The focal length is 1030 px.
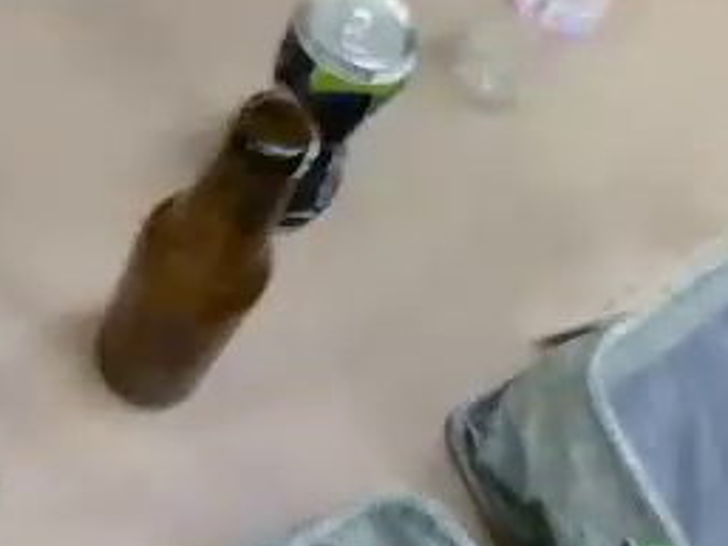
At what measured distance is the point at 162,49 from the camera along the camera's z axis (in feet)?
1.817

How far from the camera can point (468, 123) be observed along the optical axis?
61.7 centimetres

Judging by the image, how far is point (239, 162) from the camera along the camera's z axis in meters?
0.319

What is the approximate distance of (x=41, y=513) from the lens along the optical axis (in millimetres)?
415

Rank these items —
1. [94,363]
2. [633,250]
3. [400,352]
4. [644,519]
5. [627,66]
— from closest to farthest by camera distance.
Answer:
[644,519] < [94,363] < [400,352] < [633,250] < [627,66]

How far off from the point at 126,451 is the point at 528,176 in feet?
0.990

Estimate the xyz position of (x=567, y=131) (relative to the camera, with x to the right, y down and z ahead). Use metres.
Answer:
(0.132, -0.091, 0.649)

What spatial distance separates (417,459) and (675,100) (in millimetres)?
362

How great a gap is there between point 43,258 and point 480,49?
31.8 centimetres

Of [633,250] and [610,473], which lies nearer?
[610,473]

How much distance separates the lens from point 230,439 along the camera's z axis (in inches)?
18.30

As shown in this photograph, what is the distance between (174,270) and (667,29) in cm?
52.3

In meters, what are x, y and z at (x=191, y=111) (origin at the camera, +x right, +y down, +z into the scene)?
(-0.092, -0.087, 0.542)

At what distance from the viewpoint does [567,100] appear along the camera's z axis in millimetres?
663

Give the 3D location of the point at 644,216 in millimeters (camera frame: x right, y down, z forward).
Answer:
(179, -37, 641)

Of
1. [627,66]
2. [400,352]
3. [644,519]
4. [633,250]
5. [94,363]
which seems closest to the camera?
[644,519]

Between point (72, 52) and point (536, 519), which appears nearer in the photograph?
point (536, 519)

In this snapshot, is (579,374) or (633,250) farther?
(633,250)

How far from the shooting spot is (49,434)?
433 mm

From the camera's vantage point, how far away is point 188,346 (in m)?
0.396

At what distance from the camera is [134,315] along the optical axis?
0.394 meters

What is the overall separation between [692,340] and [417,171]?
193 mm

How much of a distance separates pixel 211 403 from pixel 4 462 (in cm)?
10.1
